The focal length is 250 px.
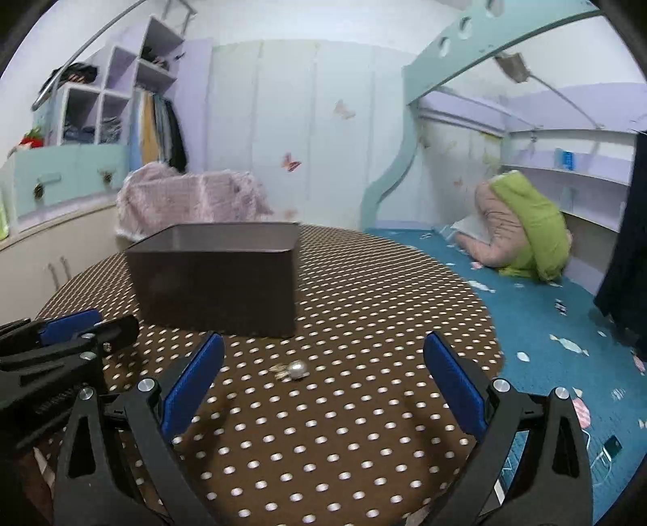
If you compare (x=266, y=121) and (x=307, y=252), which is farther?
(x=266, y=121)

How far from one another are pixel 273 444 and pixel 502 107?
1789 mm

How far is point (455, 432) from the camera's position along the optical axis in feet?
0.321

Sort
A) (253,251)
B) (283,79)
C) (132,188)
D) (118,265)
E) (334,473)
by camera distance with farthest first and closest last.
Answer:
1. (283,79)
2. (132,188)
3. (118,265)
4. (253,251)
5. (334,473)

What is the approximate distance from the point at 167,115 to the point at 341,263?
1.538 meters

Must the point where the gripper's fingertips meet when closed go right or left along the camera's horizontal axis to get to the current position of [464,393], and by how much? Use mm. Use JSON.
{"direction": "right", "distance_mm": 47}

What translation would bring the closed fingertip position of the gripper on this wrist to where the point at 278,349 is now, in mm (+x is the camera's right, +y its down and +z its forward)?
(-33, 25, 41)

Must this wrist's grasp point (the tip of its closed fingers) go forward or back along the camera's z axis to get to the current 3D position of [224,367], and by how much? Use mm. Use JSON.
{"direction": "forward", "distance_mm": 19}

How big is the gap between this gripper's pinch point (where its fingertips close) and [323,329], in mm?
70

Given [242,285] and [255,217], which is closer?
[242,285]

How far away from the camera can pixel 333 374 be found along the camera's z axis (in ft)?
0.489

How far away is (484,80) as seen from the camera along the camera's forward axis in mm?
1242

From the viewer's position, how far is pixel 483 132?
55.98 inches

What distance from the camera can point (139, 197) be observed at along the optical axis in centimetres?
87.6

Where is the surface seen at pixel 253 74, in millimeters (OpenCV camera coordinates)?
(-470, -1273, 1284)

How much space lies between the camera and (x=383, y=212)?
64.94 inches

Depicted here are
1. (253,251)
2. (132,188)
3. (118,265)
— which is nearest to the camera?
(253,251)

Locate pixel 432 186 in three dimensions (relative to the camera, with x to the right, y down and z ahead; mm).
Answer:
(774, -544, 1589)

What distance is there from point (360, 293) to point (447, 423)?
0.545 ft

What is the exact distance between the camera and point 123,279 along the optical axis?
0.257 metres

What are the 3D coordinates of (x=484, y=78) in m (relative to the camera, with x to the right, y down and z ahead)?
(1.267, -1.449, 1.237)

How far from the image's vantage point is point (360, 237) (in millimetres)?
463

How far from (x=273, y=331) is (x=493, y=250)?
1250 millimetres

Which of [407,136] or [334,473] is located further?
[407,136]

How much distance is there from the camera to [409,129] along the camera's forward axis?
1.434 m

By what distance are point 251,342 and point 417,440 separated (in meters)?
0.131

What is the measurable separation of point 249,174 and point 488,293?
4.589ft
